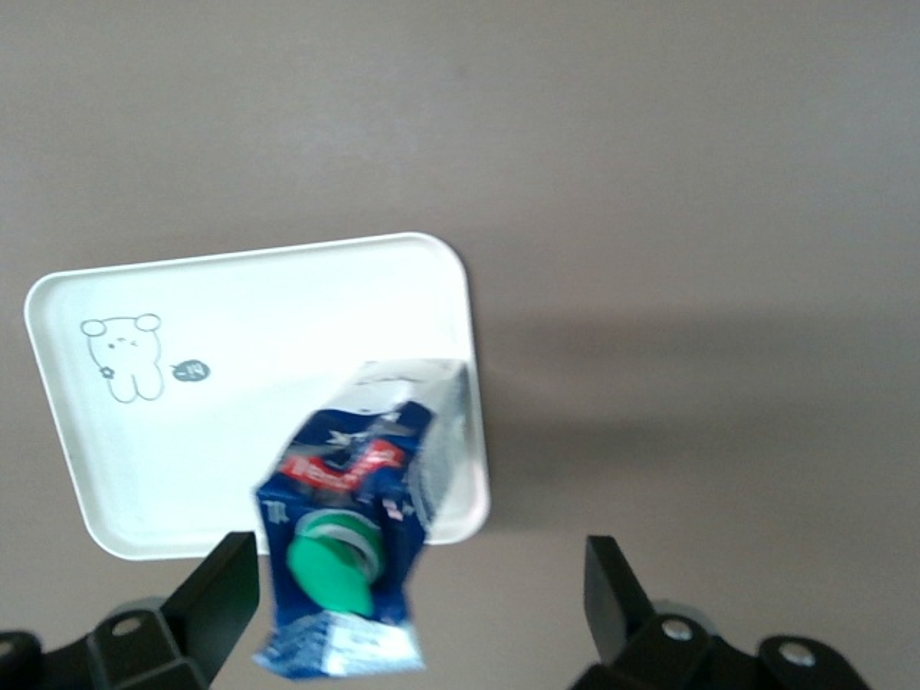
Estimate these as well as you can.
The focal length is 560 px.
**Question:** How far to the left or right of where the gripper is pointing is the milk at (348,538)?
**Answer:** left 28 mm

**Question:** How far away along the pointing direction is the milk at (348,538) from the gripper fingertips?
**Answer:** ~26 mm

